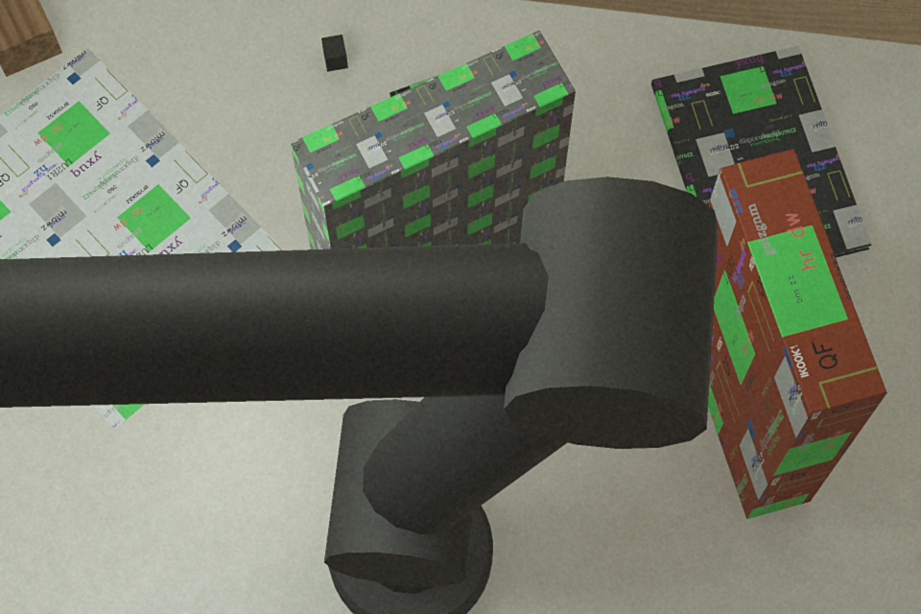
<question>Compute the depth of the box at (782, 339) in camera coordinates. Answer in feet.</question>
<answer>4.1</answer>
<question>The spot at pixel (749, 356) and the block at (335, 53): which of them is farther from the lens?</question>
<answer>block at (335, 53)</answer>
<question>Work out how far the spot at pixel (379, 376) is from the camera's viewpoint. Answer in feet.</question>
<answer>3.0</answer>
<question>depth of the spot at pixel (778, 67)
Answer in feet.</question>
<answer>5.4</answer>
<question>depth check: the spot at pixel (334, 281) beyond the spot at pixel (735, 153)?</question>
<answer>no</answer>
